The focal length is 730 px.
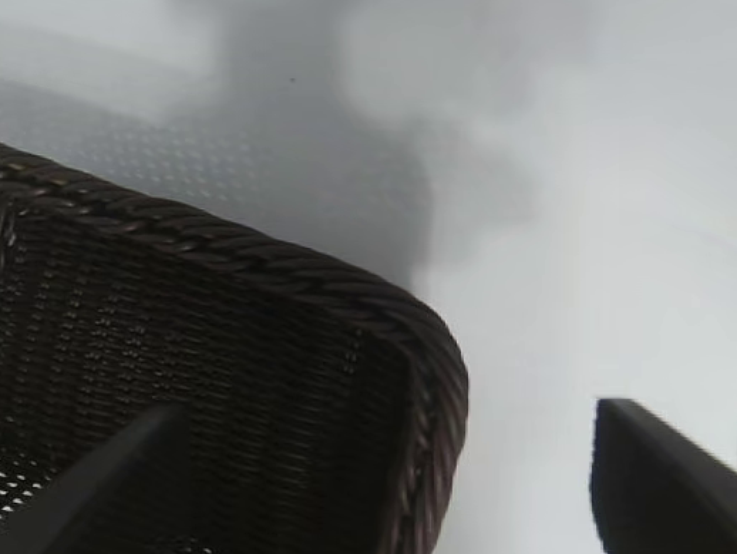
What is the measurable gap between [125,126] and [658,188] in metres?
0.232

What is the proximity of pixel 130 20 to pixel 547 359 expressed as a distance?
240 mm

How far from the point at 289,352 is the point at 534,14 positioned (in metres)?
0.173

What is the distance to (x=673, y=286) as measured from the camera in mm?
284

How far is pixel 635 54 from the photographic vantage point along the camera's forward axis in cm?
29.1

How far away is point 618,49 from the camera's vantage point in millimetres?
293

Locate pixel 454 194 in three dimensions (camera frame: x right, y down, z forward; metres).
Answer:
(0.036, -0.034, 0.303)

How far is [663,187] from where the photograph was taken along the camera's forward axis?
0.287m

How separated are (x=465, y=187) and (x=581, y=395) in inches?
3.77

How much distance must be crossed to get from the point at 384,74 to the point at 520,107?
2.33 inches

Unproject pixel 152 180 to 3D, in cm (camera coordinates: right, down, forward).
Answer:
(-9.7, -4.4, 33.0)

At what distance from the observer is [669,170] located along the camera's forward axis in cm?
28.6

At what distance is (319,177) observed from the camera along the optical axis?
31.4cm

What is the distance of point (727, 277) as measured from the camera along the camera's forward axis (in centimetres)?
27.9

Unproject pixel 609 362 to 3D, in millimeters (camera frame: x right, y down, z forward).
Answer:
(95, 34, 288)

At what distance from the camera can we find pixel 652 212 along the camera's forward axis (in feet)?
0.942

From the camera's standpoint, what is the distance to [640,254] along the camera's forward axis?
0.288 meters

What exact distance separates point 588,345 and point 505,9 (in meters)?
0.142
